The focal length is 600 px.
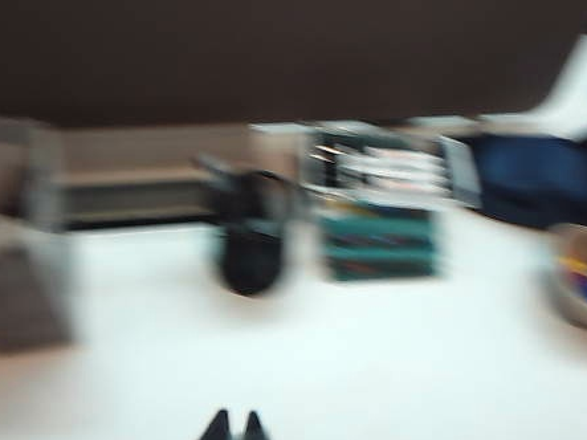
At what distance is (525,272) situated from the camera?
684 millimetres

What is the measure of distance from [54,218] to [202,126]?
9.42 inches

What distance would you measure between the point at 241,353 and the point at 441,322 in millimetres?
209

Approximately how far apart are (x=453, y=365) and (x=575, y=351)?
0.437 feet

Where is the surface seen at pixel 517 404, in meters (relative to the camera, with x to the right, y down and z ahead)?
(0.212, 0.175, 0.580)

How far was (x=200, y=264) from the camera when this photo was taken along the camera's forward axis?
646 millimetres

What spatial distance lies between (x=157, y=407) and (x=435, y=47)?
49.9 cm

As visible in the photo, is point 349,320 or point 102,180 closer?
point 349,320

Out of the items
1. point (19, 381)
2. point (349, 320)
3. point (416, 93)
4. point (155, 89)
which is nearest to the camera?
point (19, 381)

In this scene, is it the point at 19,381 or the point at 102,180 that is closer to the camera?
the point at 19,381

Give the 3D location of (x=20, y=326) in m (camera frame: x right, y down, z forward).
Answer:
(-0.236, 0.092, 0.528)

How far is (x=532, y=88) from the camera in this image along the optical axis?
794 millimetres

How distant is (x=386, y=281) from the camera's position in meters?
0.657

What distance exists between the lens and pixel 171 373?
1.858 feet

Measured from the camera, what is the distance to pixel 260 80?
69.5cm

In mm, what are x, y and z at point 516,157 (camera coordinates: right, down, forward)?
(265, -75, 715)

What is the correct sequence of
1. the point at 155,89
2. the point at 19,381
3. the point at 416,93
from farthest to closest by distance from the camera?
the point at 416,93 > the point at 155,89 > the point at 19,381

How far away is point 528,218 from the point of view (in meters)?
0.713

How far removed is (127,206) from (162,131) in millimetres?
96

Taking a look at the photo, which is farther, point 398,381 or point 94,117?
point 94,117

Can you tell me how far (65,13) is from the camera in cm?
58.8

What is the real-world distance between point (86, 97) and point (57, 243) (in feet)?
0.657

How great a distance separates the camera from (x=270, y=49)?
2.179ft
